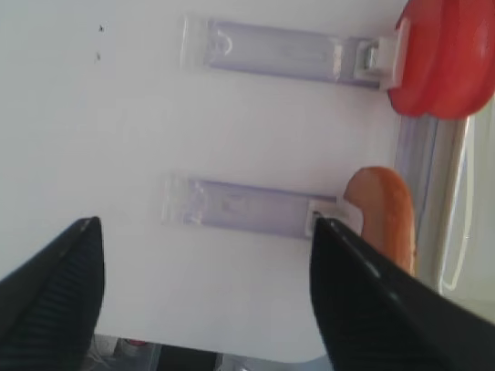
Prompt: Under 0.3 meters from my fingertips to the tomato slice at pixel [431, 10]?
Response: Yep.

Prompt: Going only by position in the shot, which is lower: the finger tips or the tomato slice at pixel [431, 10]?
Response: The finger tips.

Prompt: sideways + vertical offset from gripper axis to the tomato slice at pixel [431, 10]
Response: Right: 0.131 meters, up: 0.041 meters.

